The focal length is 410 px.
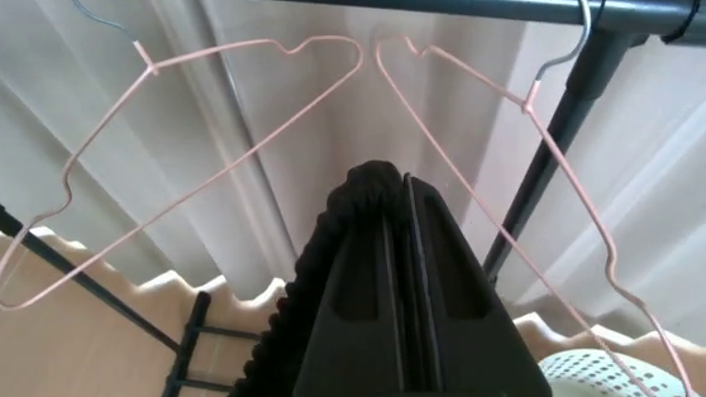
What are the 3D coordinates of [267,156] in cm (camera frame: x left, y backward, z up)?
(14.6, -71.4, 7.2)

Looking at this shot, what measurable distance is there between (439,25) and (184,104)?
0.408m

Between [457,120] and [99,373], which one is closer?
[457,120]

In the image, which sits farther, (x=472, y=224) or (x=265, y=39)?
(x=472, y=224)

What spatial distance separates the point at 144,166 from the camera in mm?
833

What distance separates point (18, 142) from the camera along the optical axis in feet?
2.752

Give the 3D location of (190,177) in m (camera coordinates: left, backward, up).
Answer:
(0.332, -0.851, 0.042)

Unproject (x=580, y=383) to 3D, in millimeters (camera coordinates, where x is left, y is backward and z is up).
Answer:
(-620, -1080, -506)

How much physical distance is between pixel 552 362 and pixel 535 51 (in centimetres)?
77.9

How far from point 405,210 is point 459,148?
57.1 cm

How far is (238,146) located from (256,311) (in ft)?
2.706

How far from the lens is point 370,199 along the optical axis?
0.390 feet

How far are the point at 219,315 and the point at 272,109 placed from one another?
0.954m

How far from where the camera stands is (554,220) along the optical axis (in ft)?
2.534

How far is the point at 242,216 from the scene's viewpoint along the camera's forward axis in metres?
1.008

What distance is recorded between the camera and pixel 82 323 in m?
1.381

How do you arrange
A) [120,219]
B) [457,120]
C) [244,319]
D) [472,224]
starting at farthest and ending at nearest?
1. [244,319]
2. [120,219]
3. [472,224]
4. [457,120]

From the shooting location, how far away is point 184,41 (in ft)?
1.785

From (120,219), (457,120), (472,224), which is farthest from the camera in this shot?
(120,219)

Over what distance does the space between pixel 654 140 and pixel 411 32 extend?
0.371m

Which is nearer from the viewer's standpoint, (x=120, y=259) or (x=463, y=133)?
(x=463, y=133)

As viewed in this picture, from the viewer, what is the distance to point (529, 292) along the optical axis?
40.95 inches

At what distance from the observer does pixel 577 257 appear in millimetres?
870
